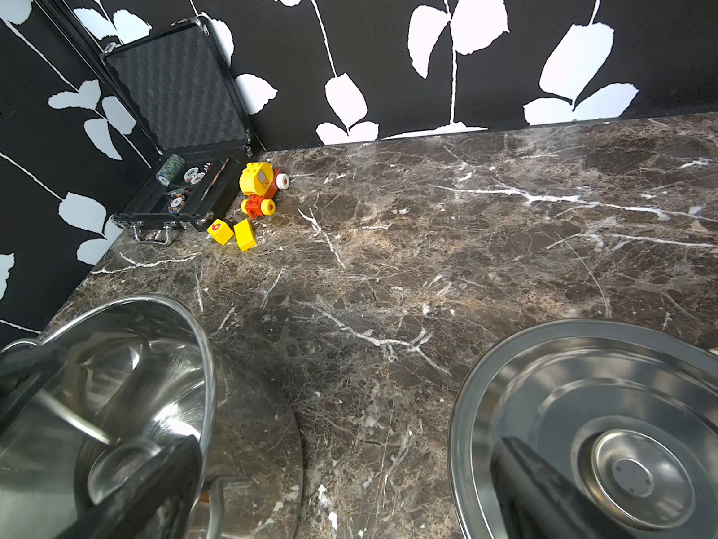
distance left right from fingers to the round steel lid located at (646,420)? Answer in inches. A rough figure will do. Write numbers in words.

right by ten inches

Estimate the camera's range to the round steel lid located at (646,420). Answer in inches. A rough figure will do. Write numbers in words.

ten inches

